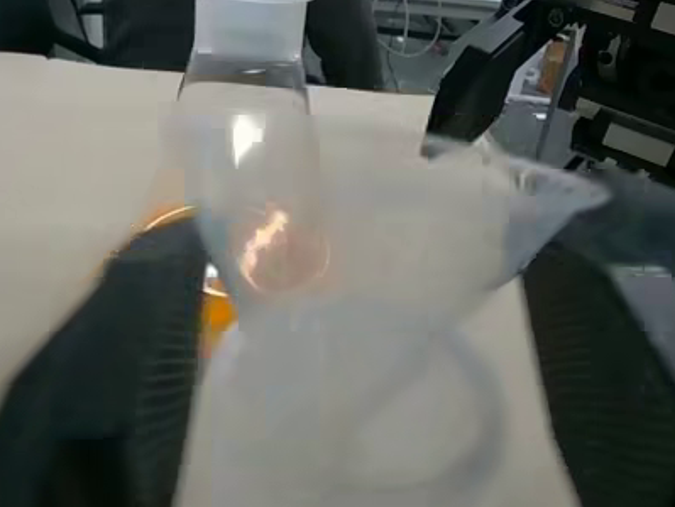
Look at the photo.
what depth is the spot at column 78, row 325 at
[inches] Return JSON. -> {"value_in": 2.9}
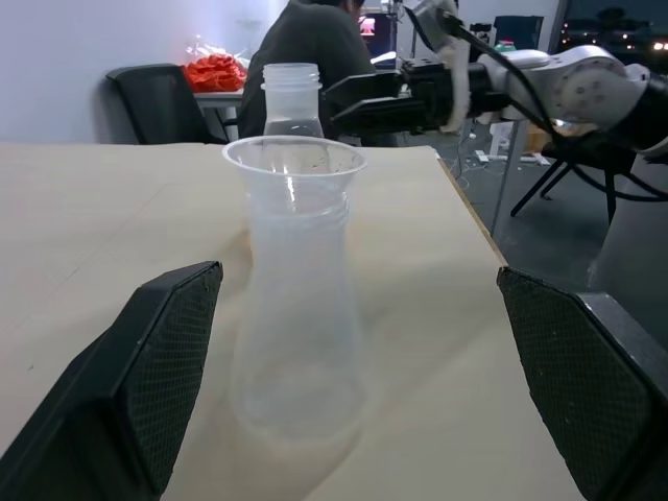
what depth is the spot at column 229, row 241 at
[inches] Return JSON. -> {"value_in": 15.3}
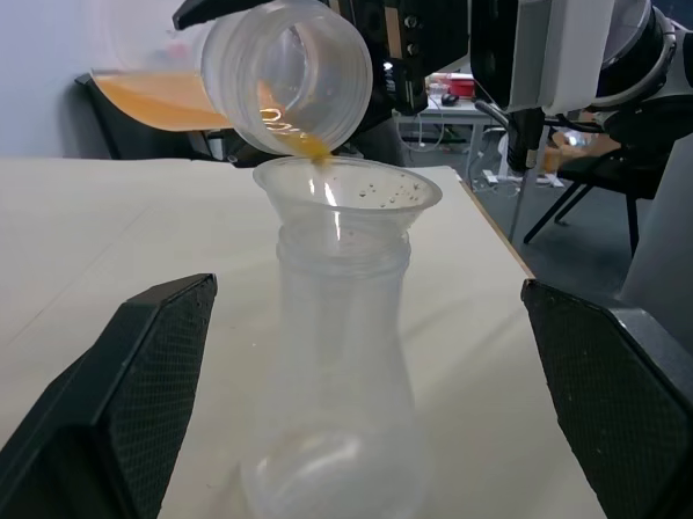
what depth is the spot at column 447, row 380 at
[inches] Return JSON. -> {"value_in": 10.6}
